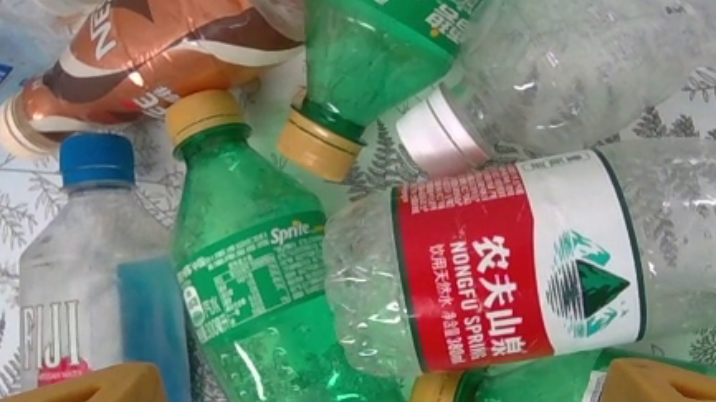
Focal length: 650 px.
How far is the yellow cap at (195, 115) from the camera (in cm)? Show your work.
Physical size ≈ 2.8 cm
Edges: (167, 125), (236, 101)
Apparent size = √((236 - 167)² + (125 - 101)²) = 73 px
Depth = focal length · physical size / apparent size = 650 · 2.8 / 73 = 24.9 cm
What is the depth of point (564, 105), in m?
0.202
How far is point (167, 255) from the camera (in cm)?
27.3
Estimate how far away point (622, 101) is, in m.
0.201
